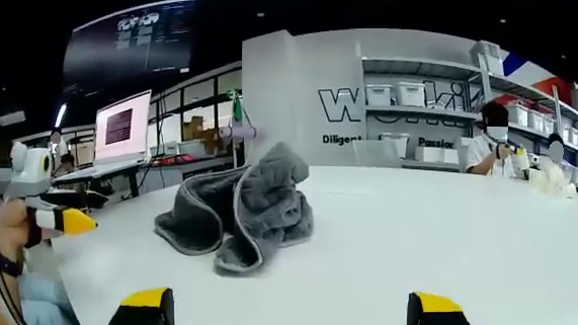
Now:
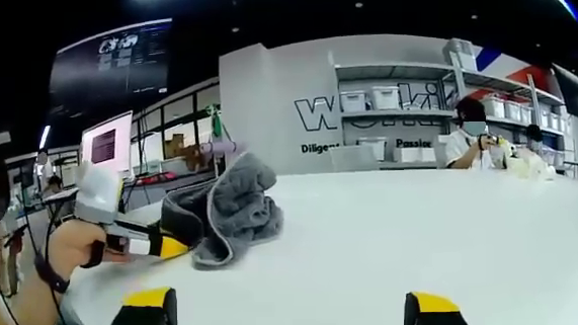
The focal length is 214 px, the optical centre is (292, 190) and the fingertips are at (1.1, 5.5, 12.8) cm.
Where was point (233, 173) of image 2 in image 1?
[264, 165]
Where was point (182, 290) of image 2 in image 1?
[199, 295]
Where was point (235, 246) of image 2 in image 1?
[264, 249]
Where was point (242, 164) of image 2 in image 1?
[274, 155]
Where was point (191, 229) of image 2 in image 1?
[211, 226]
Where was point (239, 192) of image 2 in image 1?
[270, 187]
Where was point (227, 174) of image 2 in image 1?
[257, 165]
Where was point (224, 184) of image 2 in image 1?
[254, 177]
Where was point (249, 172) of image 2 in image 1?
[283, 165]
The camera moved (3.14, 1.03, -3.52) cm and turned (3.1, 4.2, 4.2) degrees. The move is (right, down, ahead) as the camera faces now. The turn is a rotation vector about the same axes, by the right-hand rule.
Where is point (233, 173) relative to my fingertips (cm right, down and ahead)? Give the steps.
In image 1: (264, 165)
Lens distortion: too large to triangulate
Estimated depth ≈ 32.8 cm
Right of the camera ≈ -9.3 cm
Down from the camera ≈ -2.7 cm
From the fingertips = (right, down, depth) − fingertips = (-9.3, -2.7, 32.8) − (1.1, 5.5, 12.8) = (-10.4, -8.2, 20.0) cm
Between the fingers? no
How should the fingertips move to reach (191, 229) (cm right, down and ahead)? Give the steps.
In image 1: (211, 226)
Lens distortion: too large to triangulate
Estimated depth ≈ 31.4 cm
Right of the camera ≈ -16.2 cm
Down from the camera ≈ 6.2 cm
From the fingertips = (right, down, depth) − fingertips = (-16.2, 6.2, 31.4) − (1.1, 5.5, 12.8) = (-17.3, 0.7, 18.6) cm
Between the fingers? no
